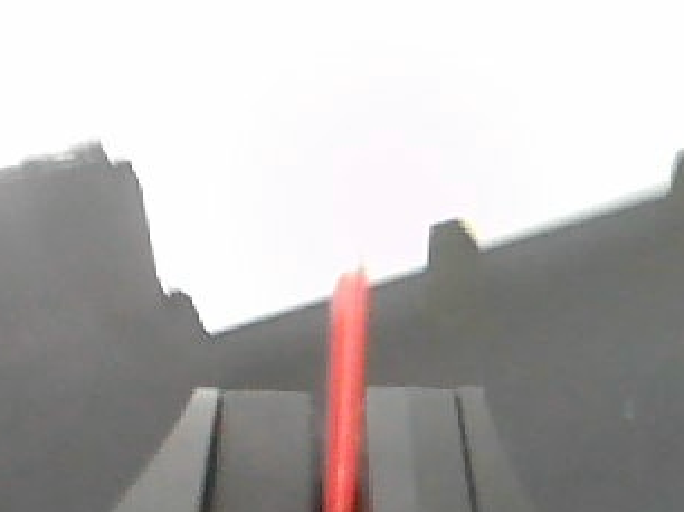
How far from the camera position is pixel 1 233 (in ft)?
2.164

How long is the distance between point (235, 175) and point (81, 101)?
22.1cm

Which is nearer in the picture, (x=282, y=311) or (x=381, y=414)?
(x=381, y=414)

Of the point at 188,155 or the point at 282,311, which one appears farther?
the point at 282,311

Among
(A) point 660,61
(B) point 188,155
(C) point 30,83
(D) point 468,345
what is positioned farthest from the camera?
(C) point 30,83

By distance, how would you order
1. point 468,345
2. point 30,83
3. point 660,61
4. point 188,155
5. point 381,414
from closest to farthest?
1. point 381,414
2. point 188,155
3. point 468,345
4. point 660,61
5. point 30,83

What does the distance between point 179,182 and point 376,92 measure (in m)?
0.107

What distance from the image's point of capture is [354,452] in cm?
10.2

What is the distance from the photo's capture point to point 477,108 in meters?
0.555

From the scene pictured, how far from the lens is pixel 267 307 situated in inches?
22.42

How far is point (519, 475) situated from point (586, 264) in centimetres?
14.8

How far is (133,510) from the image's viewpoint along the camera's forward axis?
94 mm

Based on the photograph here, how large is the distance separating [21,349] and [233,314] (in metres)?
0.114

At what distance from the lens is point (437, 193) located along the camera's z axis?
593mm

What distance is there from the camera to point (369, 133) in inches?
21.32

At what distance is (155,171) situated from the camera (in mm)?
502

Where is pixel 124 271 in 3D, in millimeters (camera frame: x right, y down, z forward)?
(-122, 9, 623)

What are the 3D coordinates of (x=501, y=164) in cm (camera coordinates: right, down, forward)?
(8.7, -5.0, 60.0)

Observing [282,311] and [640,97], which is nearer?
[282,311]

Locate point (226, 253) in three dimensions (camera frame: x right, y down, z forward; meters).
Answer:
(-0.058, -0.001, 0.562)

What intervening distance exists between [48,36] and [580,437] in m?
0.386

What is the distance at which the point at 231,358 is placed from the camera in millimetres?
562

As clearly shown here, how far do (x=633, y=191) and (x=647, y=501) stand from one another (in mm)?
212
